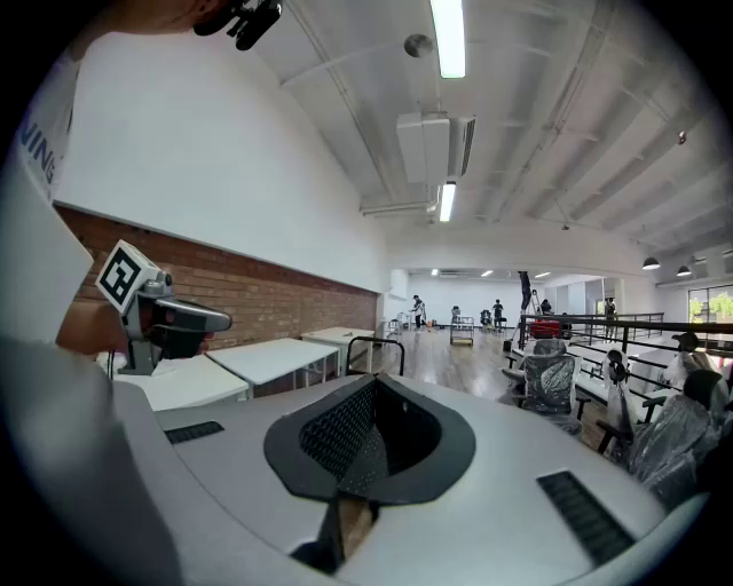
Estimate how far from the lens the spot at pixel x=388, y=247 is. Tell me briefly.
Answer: Looks like 15 ft.
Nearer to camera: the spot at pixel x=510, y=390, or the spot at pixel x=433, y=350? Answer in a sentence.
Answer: That's the spot at pixel x=510, y=390.
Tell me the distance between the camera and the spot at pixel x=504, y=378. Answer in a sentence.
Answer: That's 7 ft.
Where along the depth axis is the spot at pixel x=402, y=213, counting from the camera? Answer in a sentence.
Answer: I'd say 10 ft.
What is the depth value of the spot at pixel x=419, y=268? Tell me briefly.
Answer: 14 ft or so.
